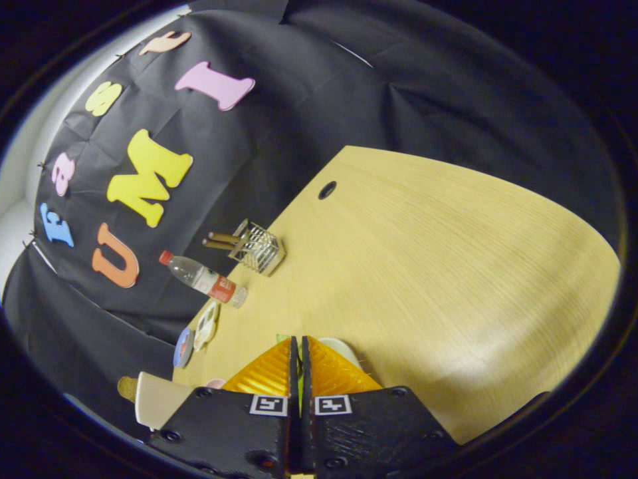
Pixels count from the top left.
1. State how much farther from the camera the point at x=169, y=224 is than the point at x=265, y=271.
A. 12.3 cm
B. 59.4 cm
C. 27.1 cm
C
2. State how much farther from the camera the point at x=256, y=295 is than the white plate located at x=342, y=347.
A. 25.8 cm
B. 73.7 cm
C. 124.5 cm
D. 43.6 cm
A
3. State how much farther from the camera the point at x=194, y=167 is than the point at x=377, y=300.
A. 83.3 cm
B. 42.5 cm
B
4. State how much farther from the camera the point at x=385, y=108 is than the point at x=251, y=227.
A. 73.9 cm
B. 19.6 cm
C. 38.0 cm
B
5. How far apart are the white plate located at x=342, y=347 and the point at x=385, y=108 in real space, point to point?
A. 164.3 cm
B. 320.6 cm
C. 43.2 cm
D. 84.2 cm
D
